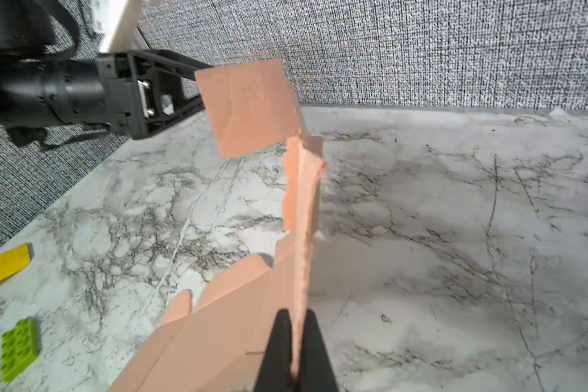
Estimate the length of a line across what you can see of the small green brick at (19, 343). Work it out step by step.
True size ≈ 6.2 cm
Opposite edges: (19, 320), (19, 373)
Apparent size = 373 - 320 = 53 px
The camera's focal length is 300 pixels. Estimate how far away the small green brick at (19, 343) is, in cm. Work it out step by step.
Depth = focal length × true size / apparent size = 300 × 6.2 / 53 = 35.1 cm
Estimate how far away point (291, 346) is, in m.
0.077
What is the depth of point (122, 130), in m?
0.259
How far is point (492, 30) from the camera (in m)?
0.372
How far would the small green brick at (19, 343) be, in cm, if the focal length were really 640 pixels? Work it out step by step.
Depth = focal length × true size / apparent size = 640 × 6.2 / 53 = 74.9 cm
